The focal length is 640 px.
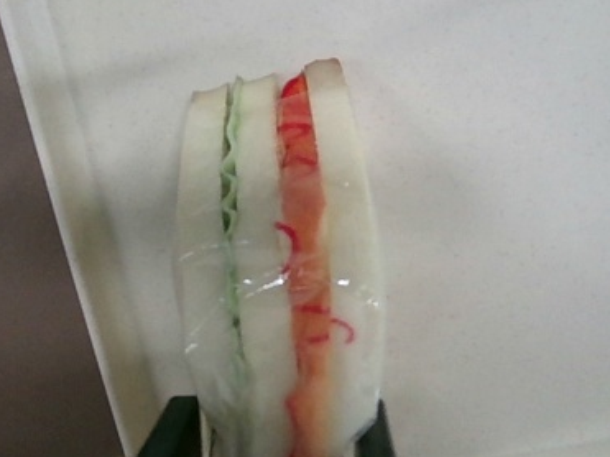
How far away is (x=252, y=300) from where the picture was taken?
0.138 meters

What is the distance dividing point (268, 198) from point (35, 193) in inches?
4.11

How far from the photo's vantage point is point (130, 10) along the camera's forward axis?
197mm

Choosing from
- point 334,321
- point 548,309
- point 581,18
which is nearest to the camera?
point 334,321

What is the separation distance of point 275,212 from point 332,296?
0.023 m

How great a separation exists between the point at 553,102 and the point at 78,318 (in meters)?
0.173

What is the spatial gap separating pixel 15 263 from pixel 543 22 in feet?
0.618

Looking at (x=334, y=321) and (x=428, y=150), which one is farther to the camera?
(x=428, y=150)

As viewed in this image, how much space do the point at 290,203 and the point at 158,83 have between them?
82 mm

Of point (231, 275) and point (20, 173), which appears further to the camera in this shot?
point (20, 173)

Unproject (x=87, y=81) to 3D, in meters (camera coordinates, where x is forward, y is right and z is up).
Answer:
(0.202, -0.068, 0.046)

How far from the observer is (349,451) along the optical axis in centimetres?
13.2

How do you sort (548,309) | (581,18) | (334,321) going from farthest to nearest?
(548,309) → (581,18) → (334,321)

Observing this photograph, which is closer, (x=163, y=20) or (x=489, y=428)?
(x=163, y=20)

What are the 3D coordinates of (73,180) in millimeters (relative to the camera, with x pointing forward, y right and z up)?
(207, -74, 16)

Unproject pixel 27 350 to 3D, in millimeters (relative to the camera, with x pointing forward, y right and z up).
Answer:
(226, -97, -43)

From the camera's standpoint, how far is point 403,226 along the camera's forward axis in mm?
208

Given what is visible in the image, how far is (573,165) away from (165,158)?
0.130m

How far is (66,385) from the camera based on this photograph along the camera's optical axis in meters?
0.228

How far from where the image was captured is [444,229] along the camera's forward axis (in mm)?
207

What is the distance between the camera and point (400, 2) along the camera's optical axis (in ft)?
0.632

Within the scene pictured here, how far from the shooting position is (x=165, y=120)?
0.668 ft

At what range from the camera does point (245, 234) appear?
0.144m
